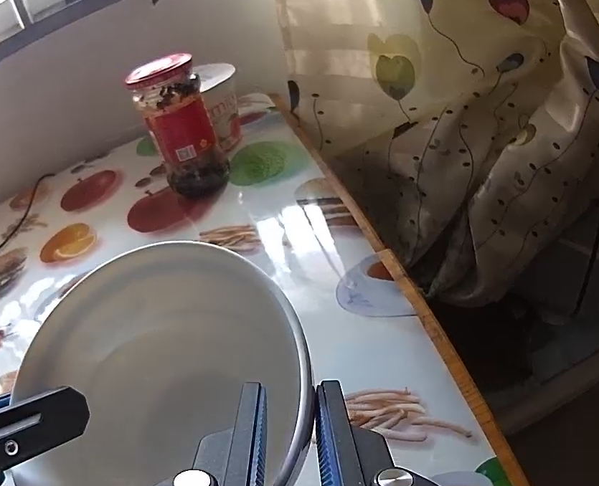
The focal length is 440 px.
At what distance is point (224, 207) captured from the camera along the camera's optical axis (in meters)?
0.410

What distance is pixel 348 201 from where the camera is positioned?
0.376 meters

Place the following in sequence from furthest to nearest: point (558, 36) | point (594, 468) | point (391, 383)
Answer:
point (594, 468) > point (558, 36) > point (391, 383)

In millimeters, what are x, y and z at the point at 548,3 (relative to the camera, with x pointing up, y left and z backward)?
(269, -273, -378)

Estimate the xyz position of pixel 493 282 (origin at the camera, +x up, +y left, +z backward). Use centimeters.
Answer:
(-4.3, -22.8, -48.2)

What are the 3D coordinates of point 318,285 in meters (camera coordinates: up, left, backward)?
(-0.029, -0.013, -0.303)

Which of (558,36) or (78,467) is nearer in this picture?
(78,467)

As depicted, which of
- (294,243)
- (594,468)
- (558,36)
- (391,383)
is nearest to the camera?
(391,383)

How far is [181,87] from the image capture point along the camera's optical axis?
14.44 inches

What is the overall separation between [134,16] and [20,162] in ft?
0.926

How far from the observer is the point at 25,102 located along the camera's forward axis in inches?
21.05

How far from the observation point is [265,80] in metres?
0.620

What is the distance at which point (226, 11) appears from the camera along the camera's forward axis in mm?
551

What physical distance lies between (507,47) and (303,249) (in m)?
0.339

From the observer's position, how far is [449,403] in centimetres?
21.7

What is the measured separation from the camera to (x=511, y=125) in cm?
45.0

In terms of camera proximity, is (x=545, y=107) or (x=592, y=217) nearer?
(x=545, y=107)

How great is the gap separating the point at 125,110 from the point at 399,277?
48.7 centimetres

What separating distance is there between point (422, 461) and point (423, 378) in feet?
0.164

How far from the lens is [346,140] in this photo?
1.745 feet

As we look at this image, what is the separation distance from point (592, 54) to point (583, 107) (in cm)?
5.8

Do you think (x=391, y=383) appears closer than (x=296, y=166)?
Yes

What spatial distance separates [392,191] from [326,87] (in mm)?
148
